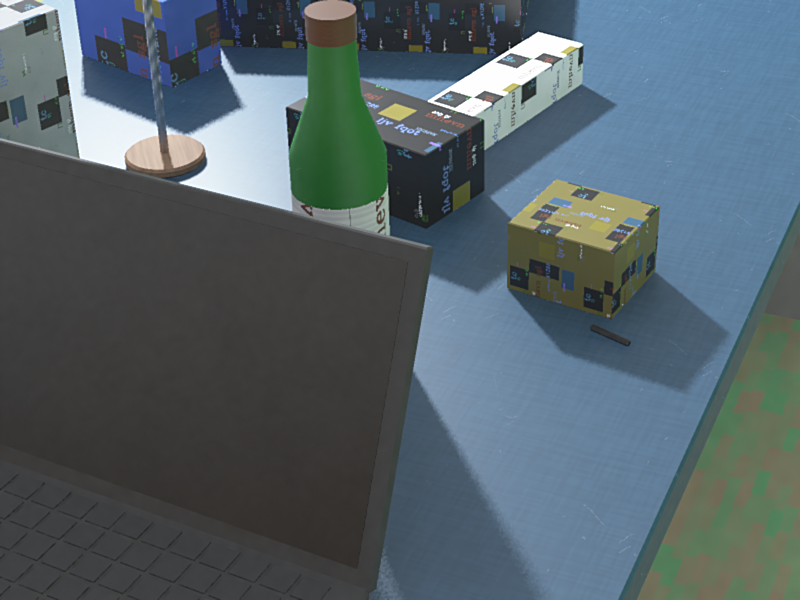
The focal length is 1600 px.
From the lens, point <395, 174> is about 3.8 ft away.
The box @ <517, 84> sits 4.2 ft from the camera.
The camera's distance to point <514, 159> comes out to 4.1 ft.
In this photo, of point <777, 88> and point <793, 425>, the more distant one is point <793, 425>.
